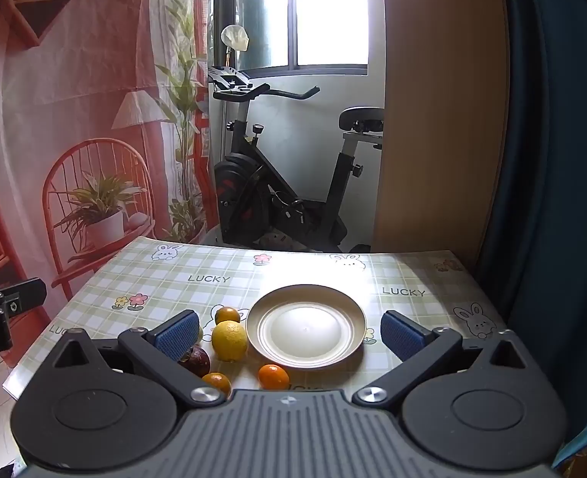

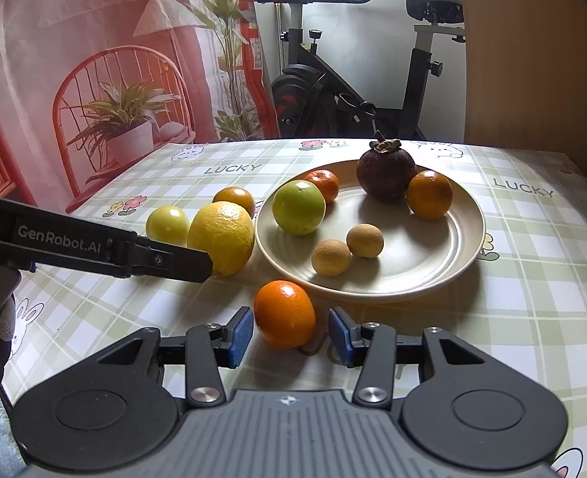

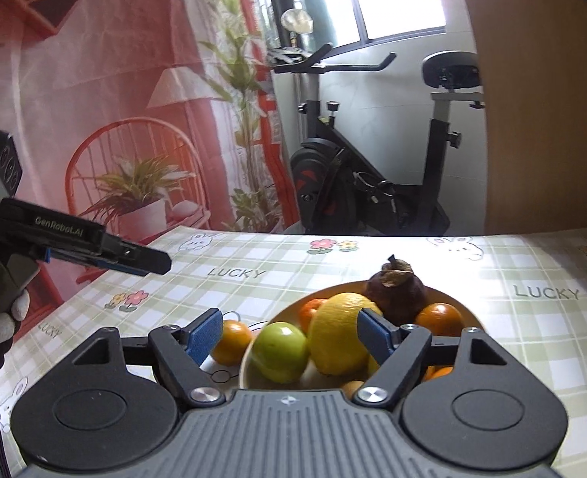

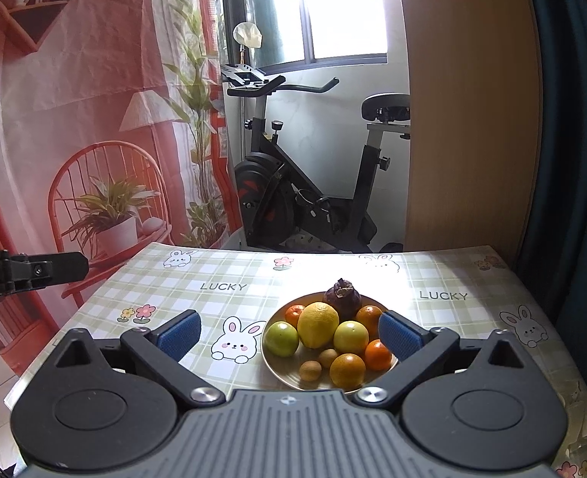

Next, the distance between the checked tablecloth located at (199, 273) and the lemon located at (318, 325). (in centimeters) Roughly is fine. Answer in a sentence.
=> The distance of the checked tablecloth located at (199, 273) from the lemon located at (318, 325) is about 33 cm.
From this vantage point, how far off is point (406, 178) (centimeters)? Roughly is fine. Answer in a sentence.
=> Seen from the camera, point (406, 178) lies at a depth of 129 cm.
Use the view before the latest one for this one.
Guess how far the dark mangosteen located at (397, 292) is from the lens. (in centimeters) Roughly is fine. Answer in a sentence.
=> From the lens, the dark mangosteen located at (397, 292) is about 21 cm away.
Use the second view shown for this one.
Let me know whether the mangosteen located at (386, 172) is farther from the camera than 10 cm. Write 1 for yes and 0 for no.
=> 1
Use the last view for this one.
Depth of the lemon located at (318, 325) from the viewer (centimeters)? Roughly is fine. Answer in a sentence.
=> Seen from the camera, the lemon located at (318, 325) lies at a depth of 35 cm.
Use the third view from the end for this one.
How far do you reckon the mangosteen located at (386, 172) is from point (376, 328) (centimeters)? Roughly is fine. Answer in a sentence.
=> A string stretched from the mangosteen located at (386, 172) to point (376, 328) would measure 18 cm.
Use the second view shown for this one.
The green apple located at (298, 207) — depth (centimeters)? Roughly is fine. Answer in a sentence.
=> The green apple located at (298, 207) lies at roughly 23 cm from the camera.
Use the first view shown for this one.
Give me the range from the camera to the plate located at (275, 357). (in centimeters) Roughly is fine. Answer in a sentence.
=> Seen from the camera, the plate located at (275, 357) lies at a depth of 40 cm.
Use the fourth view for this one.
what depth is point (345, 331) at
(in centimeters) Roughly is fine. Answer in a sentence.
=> Seen from the camera, point (345, 331) lies at a depth of 35 cm.
